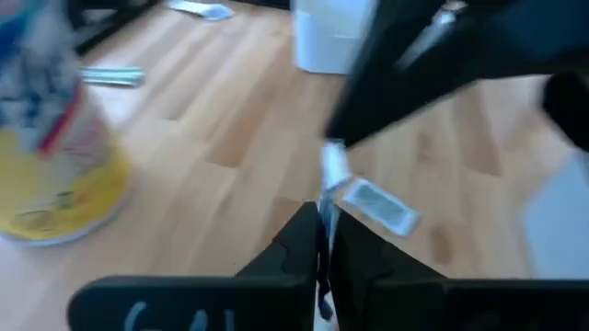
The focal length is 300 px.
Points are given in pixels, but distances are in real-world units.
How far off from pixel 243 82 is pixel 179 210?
20.3cm

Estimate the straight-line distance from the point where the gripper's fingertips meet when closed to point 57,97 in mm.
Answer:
176

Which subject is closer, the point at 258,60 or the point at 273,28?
the point at 258,60

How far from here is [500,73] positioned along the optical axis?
0.09m

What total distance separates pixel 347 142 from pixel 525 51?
0.177 feet

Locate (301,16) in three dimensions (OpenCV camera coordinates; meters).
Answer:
(0.006, -0.188, 0.367)

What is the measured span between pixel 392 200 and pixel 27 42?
284mm

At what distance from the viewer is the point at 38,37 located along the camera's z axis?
0.16 m

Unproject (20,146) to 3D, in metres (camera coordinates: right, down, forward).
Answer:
(-0.157, -0.012, 0.168)

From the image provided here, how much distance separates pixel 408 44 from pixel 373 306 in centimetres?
7.0

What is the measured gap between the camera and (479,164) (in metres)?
0.33

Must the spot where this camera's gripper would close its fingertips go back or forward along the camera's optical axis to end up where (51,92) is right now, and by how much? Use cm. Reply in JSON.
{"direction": "forward", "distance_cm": 6.1}

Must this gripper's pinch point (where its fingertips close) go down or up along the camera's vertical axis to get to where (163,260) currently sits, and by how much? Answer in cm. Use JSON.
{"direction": "down", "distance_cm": 5.4}

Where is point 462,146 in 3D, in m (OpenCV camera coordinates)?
(0.191, -0.025, 0.342)

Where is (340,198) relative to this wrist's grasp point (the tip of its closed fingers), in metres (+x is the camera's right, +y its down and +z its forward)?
(0.032, 0.009, 0.175)

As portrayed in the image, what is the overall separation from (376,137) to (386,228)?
0.386ft

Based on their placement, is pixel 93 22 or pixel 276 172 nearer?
pixel 276 172

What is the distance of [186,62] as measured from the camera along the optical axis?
417mm

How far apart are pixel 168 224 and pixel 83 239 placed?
0.07 metres

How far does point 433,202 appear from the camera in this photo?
288mm

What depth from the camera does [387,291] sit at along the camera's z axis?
53 mm

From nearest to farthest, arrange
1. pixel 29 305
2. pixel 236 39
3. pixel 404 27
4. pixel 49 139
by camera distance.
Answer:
pixel 404 27 < pixel 49 139 < pixel 29 305 < pixel 236 39

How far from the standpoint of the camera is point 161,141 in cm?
31.7

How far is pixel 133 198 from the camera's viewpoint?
0.883 feet

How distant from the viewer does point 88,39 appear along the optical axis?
410 mm

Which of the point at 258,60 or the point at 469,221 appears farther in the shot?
the point at 258,60

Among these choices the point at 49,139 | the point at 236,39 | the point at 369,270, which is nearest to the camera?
the point at 369,270
